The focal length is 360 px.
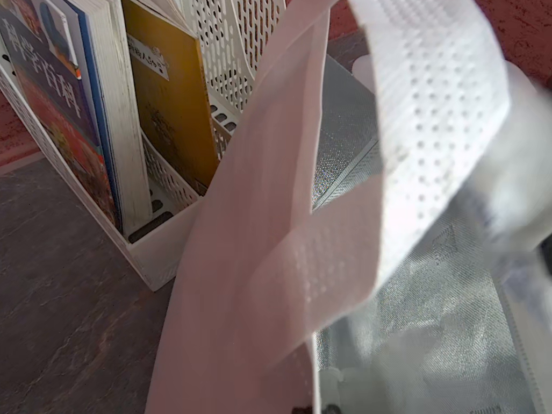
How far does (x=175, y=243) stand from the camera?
39.5cm

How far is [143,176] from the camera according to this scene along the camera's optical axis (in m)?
0.420

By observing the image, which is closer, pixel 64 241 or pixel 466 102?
pixel 466 102

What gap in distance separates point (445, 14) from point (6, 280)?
1.632 ft

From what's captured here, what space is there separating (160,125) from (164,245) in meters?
0.129

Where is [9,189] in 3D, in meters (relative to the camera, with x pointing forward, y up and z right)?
(0.499, 0.019, -0.330)

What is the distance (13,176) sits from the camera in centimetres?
51.0

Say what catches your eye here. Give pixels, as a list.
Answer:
- ice pack [536, 167]

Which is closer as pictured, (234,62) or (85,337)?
(85,337)

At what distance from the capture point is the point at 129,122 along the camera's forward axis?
0.368 meters

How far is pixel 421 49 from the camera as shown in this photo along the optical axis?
76 mm

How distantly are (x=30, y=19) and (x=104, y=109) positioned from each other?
81 mm

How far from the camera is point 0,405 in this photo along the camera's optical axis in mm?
363

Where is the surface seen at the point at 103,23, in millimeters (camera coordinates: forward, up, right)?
(302, 132, -130)

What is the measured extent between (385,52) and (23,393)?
0.437 meters

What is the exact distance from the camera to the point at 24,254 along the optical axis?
0.450 meters

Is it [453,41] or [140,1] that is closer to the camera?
[453,41]

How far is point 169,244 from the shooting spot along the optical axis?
39.0 centimetres
